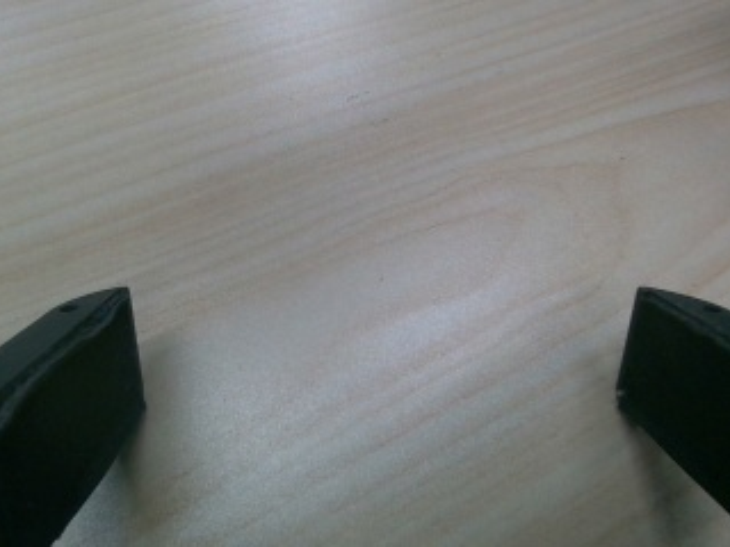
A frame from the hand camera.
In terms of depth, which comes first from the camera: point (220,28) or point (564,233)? point (564,233)
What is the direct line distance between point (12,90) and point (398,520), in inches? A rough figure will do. 6 in
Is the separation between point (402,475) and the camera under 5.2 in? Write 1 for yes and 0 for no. 1
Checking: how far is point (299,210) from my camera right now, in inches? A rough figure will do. 5 in
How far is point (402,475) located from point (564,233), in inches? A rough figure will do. 3 in
